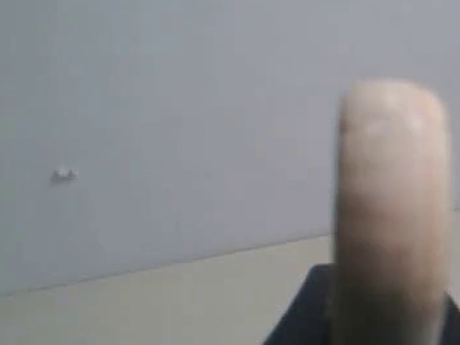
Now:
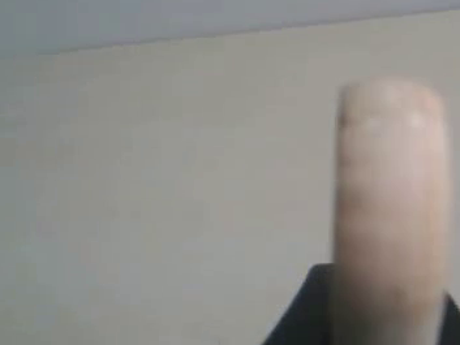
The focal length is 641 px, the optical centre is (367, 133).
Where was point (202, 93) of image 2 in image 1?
[78, 329]
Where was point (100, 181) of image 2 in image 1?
out of view
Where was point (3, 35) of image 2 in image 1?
out of view
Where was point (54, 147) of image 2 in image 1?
out of view
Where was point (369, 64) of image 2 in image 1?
[212, 294]
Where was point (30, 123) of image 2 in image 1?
out of view
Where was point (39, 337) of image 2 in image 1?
out of view
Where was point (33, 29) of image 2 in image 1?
out of view
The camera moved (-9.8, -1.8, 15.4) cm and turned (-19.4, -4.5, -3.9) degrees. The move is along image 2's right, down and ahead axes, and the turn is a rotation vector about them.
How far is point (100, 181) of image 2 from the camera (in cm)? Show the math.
Same point in image 1: out of view, so can't triangulate
Depth ≈ 44.6 cm
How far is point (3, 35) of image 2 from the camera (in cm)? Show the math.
Same point in image 1: out of view, so can't triangulate
Depth ≈ 59.0 cm
